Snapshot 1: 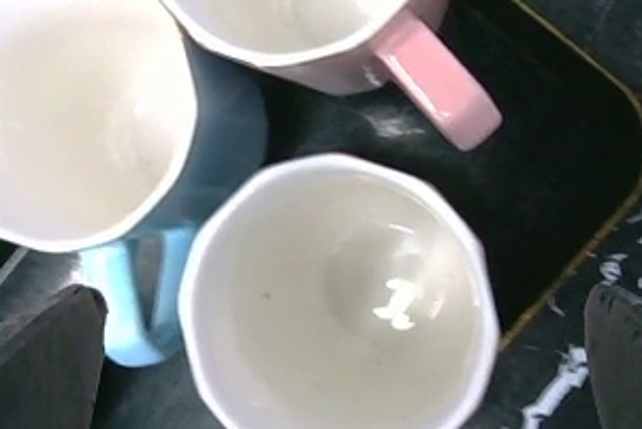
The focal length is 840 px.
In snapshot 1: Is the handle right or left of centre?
right
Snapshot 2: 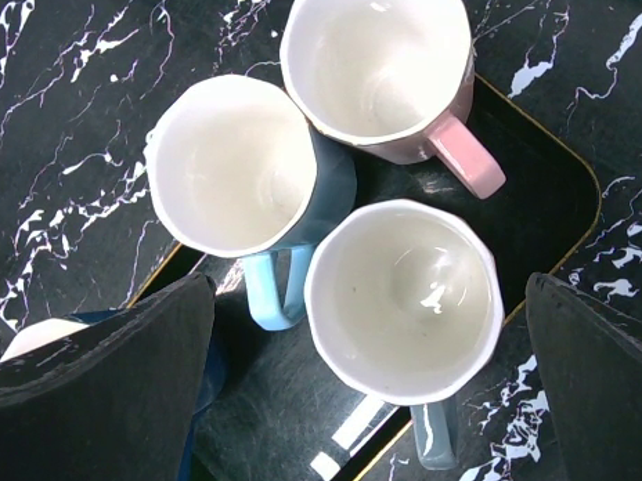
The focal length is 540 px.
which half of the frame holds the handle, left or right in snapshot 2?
right
